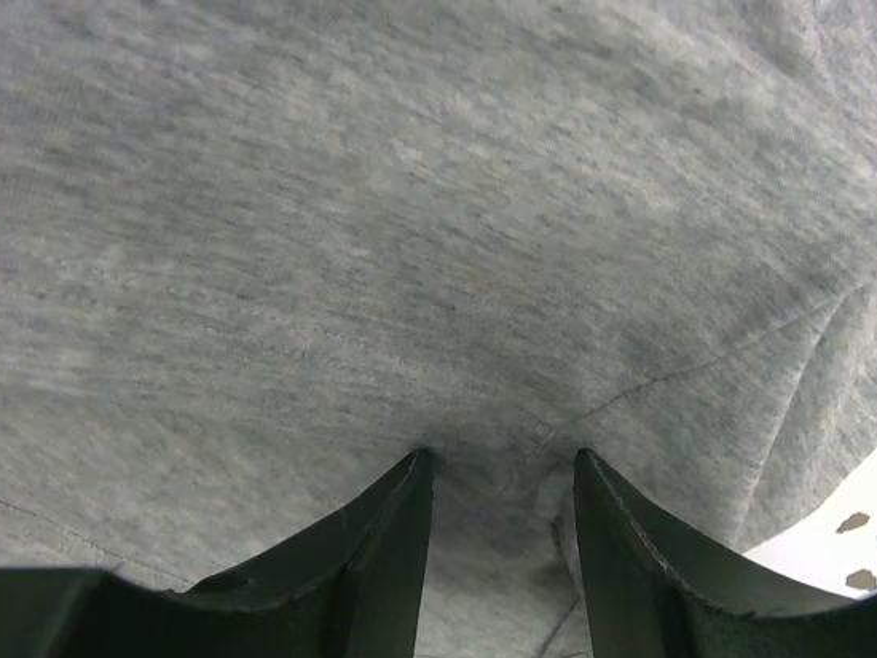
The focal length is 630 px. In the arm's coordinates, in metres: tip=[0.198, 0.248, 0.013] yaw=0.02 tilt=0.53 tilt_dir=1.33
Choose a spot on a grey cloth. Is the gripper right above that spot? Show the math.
Grey cloth: at (303, 242)
Going straight down, the gripper lands at: (498, 465)
Offset right in the image: about -0.038 m
Offset up in the image: about 0.054 m
Image right, in the arm's axes = (cos(yaw), sin(yaw)) = (cos(0.02), sin(0.02)) = (1.000, 0.020)
Image up, in the arm's axes = (-sin(yaw), cos(yaw)) = (-0.020, 1.000)
Move = offset right * image right + offset up * image up = -0.038 * (1.000, 0.020) + 0.054 * (-0.020, 1.000) = (-0.039, 0.053) m
Goal = tip + move = (0.198, 0.248) + (-0.039, 0.053) = (0.159, 0.301) m
Length of the move = sqrt((-0.039)^2 + 0.053^2) = 0.066 m
Lined up (within 0.02 m)? 0.066 >= 0.02, so no
